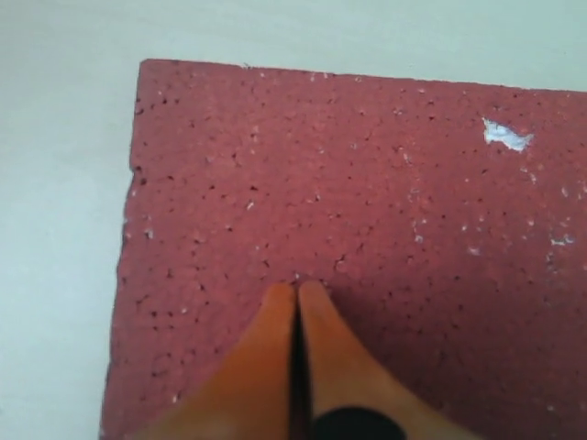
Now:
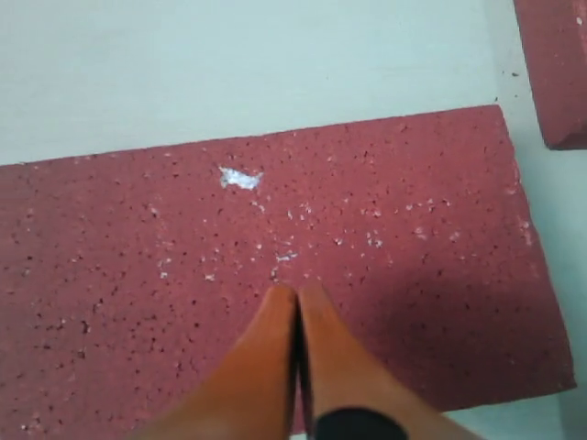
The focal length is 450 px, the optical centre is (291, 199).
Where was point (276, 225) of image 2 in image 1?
[550, 201]
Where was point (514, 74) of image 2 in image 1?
out of view
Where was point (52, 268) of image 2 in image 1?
[283, 205]
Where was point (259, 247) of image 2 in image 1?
[531, 223]
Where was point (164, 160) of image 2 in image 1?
[417, 97]
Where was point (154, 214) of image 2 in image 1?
[406, 161]
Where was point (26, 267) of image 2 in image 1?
[249, 199]
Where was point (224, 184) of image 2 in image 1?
[488, 140]
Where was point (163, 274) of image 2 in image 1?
[418, 237]
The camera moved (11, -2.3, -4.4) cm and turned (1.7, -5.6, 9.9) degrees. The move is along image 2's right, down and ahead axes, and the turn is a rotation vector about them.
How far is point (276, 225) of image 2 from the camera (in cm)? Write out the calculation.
Match in image 1: (550, 201)
Lens distortion: small
With the camera's turn undone = (550, 201) rotated by (-1.7, 5.6, -9.9) degrees = (609, 163)
Parallax in x = 609 - 276 = 333 px
Pixels from centre = 609 - 291 = 318 px
Depth = (focal length · move right - pixels from centre · move ahead) / parallax = (450 · 11 - 318 · (-4.4)) / 333 = (4950 - (-1399.2)) / 333 = 6349.2 / 333 = 19.1 cm
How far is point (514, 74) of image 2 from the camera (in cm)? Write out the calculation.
Match in image 1: out of view, so can't triangulate
Estimated depth ≈ 25.4 cm
